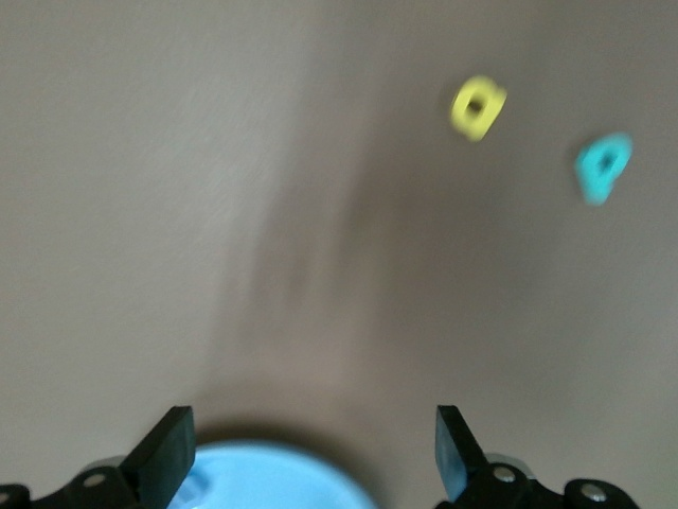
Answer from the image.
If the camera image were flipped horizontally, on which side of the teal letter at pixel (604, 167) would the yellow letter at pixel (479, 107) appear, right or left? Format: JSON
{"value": "right"}
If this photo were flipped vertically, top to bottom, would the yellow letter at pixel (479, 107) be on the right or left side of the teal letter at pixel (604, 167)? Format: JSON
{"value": "left"}
